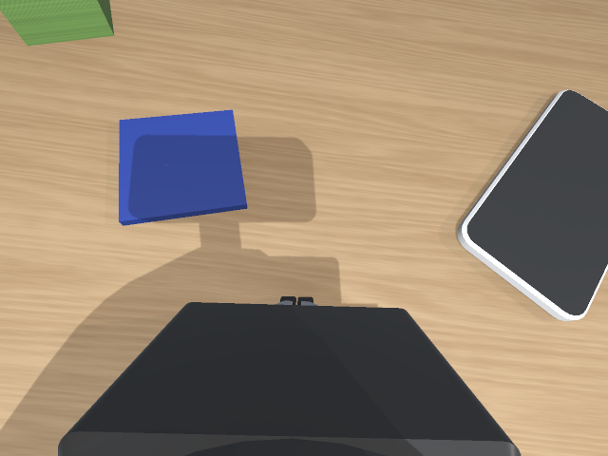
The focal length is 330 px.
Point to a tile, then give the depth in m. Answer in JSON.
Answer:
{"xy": [179, 167], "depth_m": 0.182}

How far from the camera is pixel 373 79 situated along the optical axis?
228mm

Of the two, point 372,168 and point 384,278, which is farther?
point 372,168

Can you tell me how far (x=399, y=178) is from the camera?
0.653 ft

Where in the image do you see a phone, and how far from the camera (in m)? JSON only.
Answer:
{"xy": [549, 210], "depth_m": 0.190}

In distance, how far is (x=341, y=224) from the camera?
18.4 cm

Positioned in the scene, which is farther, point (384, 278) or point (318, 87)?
point (318, 87)

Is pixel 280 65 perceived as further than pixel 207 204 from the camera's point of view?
Yes

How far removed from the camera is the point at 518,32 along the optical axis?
26.2 centimetres

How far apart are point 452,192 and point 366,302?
0.291 ft

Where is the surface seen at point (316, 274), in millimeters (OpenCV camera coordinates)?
(7, 24, 172)

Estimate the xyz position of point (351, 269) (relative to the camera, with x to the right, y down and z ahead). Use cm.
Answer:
(2.5, 2.2, 17.4)

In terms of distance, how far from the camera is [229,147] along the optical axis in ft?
0.622

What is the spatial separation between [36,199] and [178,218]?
7.4cm

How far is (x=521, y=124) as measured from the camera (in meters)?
0.224

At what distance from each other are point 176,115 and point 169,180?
1.76 inches

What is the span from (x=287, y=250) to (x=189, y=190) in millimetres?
62

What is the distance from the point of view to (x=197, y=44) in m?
0.225

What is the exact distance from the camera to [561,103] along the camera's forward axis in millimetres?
224
